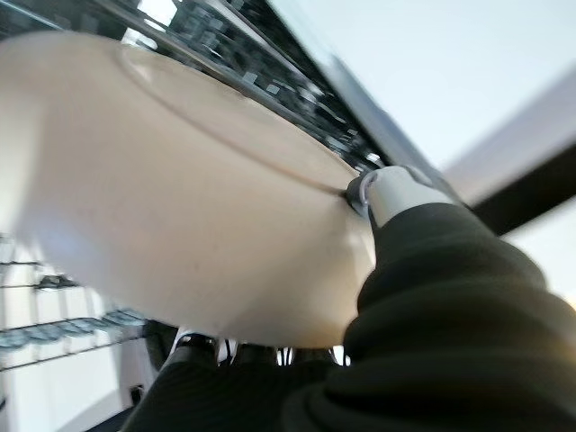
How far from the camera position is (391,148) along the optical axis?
0.781 feet

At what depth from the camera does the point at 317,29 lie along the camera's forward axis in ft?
0.91

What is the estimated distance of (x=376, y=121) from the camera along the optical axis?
246 millimetres

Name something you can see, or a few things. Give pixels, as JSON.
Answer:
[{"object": "plate", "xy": [188, 188]}]

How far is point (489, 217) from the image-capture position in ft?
0.65
